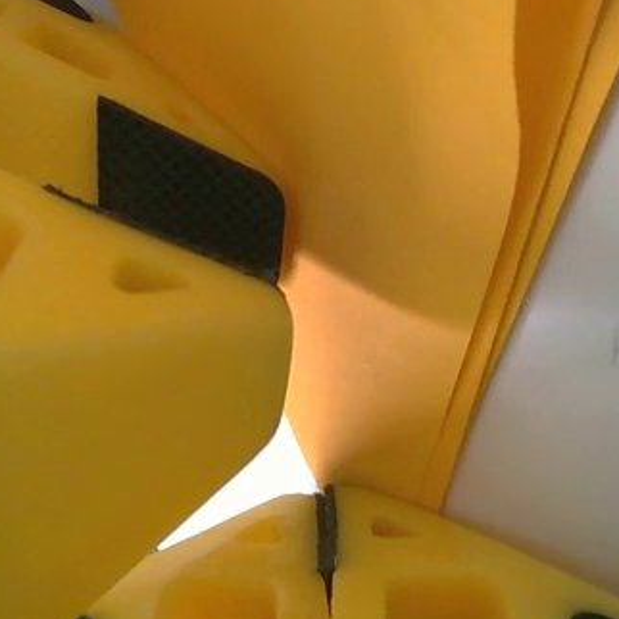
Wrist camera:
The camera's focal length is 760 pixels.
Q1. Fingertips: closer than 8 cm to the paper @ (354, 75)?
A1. Yes.

